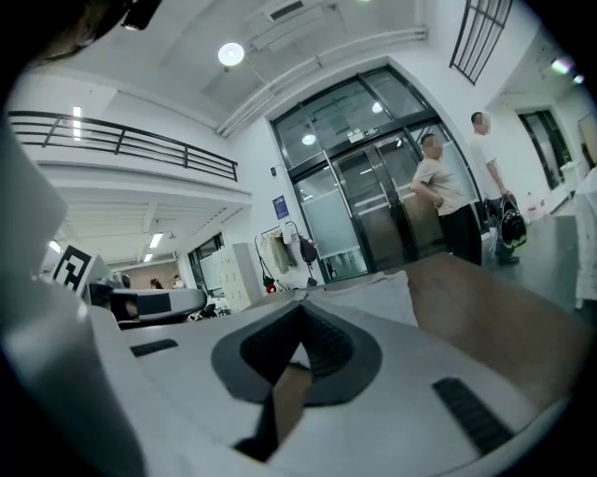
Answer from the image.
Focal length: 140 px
**Question:** please estimate depth for the spot at pixel x=238, y=111
Measure in meters.
**Answer:** The spot at pixel x=238, y=111 sits about 2.72 m away.

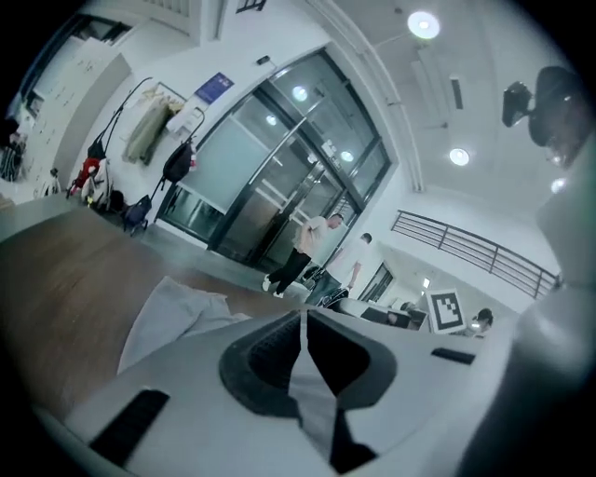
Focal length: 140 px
**Question:** please estimate depth for the spot at pixel x=213, y=175
Measure in meters.
**Answer:** The spot at pixel x=213, y=175 sits about 1.76 m away.

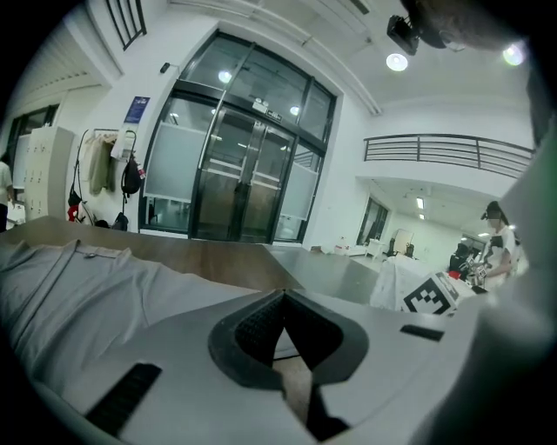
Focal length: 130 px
**Question:** please estimate depth for the spot at pixel x=304, y=125
Measure in meters.
**Answer:** The spot at pixel x=304, y=125 sits about 2.61 m away.

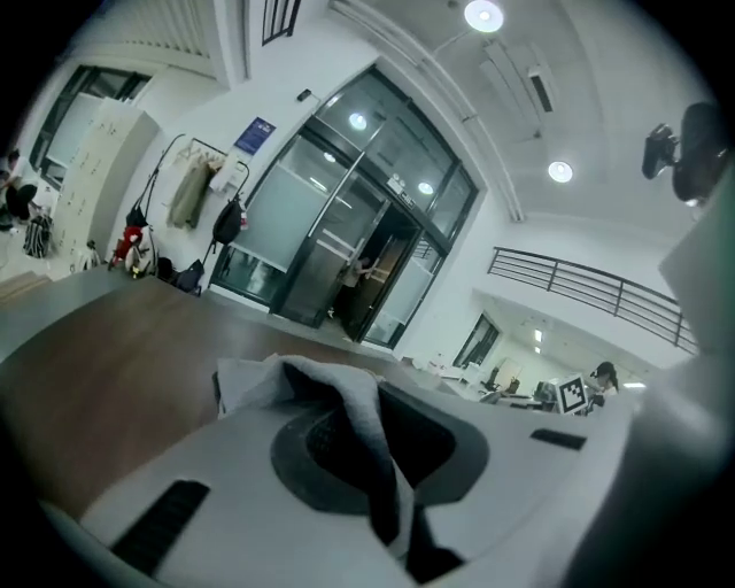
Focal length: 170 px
**Question:** please estimate depth for the spot at pixel x=503, y=157
Measure in meters.
**Answer:** The spot at pixel x=503, y=157 sits about 2.48 m away.

